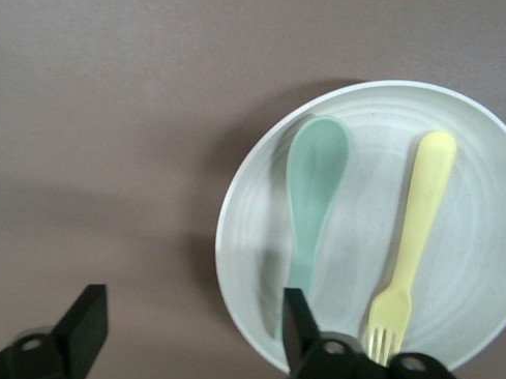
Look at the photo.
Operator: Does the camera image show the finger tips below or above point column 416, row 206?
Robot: In the camera image, the finger tips are below point column 416, row 206.
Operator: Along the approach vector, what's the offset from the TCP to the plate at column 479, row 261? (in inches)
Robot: Estimated 4.2 inches.
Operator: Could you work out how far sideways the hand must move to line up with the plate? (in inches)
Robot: My estimate is 7.4 inches to the right.
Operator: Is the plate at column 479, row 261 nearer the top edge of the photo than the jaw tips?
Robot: Yes.
